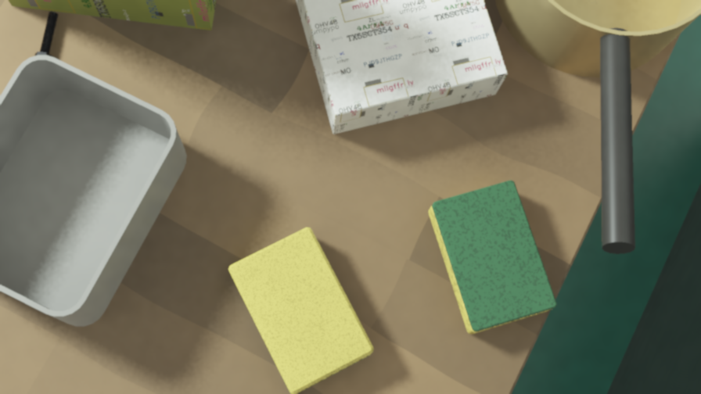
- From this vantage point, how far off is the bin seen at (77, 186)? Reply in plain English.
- About 76.2 cm.
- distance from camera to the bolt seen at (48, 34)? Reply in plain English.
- I'd say 78.3 cm.
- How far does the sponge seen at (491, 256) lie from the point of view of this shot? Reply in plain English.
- 74.2 cm or so.
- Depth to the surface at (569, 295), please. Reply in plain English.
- It's 149.7 cm away.
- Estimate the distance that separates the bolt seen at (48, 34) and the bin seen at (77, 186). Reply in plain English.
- roughly 12.8 cm
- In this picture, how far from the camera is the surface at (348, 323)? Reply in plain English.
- 72.4 cm or so.
